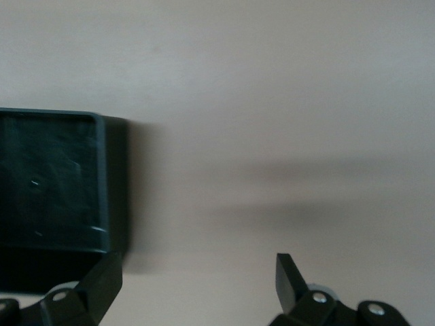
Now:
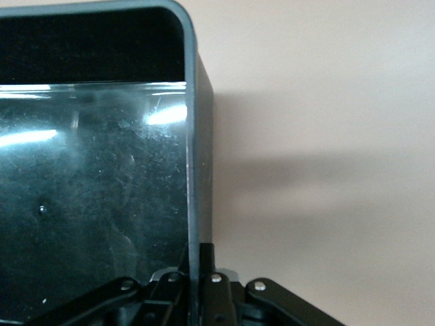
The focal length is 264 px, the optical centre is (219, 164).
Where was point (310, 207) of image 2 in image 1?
[253, 172]
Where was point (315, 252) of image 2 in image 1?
[256, 203]
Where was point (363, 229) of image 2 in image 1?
[288, 188]
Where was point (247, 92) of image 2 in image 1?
[212, 95]
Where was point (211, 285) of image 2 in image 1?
on the gripper
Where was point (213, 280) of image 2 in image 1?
on the gripper
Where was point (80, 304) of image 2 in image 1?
on the gripper
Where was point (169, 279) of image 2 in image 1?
on the gripper
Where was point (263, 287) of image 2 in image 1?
on the gripper
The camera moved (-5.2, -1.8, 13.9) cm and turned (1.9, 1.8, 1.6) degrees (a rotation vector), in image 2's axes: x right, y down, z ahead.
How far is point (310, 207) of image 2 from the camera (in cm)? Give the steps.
In image 1: (253, 172)
Lens distortion: small
Corrected for the turn = (253, 172) rotated by (-1.9, -1.8, -1.6) degrees = (245, 180)
Shift in x = 245 − 310 = -65 px
Pixels from centre = 245 − 219 = 26 px
Depth = (focal length × move right − pixels from centre × move ahead) ÷ shift = (264 × (-5.2) − 26 × 13.9) ÷ (-65) = (-1372.8 − 361.4) ÷ (-65) = -1734.2 ÷ (-65) = 26.7 cm
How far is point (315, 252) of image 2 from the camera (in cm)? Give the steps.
In image 1: (256, 203)
Lens distortion: small
Corrected for the turn = (256, 203) rotated by (-1.9, -1.8, -1.6) degrees = (249, 211)
Shift in x = 249 − 315 = -66 px
Pixels from centre = 249 − 219 = 30 px
Depth = (focal length × move right − pixels from centre × move ahead) ÷ shift = (264 × (-5.2) − 30 × 13.9) ÷ (-66) = (-1372.8 − 417) ÷ (-66) = -1789.8 ÷ (-66) = 27.1 cm
